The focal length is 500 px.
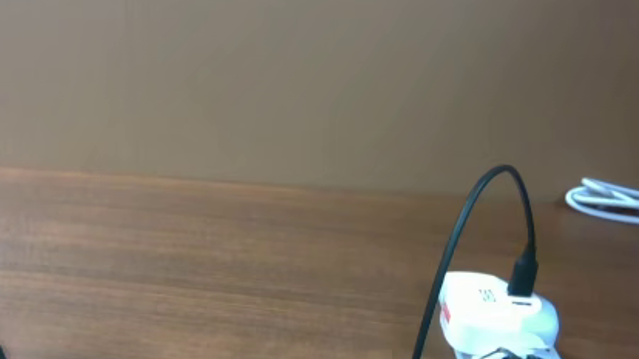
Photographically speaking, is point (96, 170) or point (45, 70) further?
point (96, 170)

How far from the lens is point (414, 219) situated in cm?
58.6

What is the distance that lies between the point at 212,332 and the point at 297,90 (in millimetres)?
325

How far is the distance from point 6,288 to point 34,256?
55 millimetres

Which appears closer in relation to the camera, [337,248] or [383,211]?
[337,248]

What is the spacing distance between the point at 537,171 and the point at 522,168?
0.02 meters

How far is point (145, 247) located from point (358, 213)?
0.24 meters

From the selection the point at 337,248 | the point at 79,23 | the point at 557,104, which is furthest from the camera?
the point at 557,104

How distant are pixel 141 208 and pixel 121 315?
0.19 meters

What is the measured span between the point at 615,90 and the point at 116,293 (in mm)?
581

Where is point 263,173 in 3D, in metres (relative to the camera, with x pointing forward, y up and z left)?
(0.647, 0.008, 0.074)

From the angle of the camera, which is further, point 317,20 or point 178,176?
point 178,176

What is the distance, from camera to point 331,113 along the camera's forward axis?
61.8 cm

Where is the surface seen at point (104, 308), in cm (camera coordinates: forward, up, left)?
(38.7, -10.6, 17.6)

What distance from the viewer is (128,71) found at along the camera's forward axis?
0.59 meters

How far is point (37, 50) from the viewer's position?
579 millimetres

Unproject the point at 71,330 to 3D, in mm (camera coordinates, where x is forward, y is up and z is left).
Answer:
(360, -117, 191)

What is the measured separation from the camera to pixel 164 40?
1.898ft

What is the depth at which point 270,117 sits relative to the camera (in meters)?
0.62

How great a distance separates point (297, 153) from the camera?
637mm

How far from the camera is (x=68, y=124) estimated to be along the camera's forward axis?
0.62m

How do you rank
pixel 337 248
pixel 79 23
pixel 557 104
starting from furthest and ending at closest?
pixel 557 104
pixel 79 23
pixel 337 248

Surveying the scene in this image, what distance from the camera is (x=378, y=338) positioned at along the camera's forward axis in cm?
39.3
